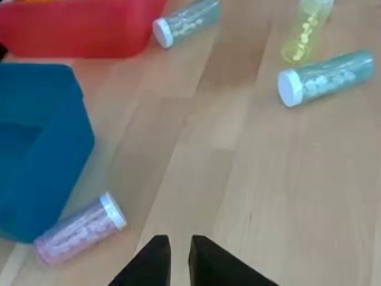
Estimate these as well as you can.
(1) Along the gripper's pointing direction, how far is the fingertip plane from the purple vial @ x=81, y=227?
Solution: That'd be 12.5 centimetres.
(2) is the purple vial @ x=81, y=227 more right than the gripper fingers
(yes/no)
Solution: no
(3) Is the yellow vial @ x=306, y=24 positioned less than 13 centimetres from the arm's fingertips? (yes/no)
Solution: no
